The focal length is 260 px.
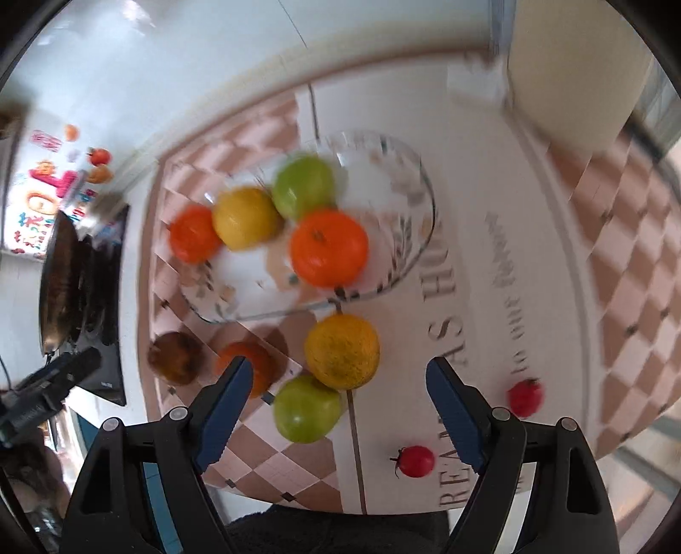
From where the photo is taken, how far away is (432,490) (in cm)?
17.7

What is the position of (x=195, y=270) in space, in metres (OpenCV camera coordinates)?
(-0.165, -0.022, 0.270)

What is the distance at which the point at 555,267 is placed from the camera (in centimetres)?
17.3

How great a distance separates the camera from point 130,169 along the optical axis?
0.37 meters

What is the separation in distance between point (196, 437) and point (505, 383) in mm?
216

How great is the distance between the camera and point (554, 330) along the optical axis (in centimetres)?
16.7

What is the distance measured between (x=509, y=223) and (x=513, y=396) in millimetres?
146

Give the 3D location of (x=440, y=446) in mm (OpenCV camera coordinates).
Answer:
(87, 134, 184)

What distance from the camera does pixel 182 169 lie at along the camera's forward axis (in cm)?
34.4

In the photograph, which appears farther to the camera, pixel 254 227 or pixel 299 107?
pixel 299 107

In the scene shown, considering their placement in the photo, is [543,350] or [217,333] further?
[217,333]

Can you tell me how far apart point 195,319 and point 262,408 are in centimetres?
13.4

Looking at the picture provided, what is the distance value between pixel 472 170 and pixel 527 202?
0.06m

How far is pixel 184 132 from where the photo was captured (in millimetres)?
343

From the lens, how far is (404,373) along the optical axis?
20.4 cm

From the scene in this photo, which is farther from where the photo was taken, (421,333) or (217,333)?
(217,333)

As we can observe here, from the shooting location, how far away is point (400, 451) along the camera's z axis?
0.597 ft

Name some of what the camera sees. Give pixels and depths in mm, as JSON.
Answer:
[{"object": "green apple", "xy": [302, 186], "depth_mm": 197}, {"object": "yellow-orange citrus", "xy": [342, 352], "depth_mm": 170}, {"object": "small orange", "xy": [261, 362], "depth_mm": 209}, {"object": "yellow lemon-like fruit", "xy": [245, 218], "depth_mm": 207}]
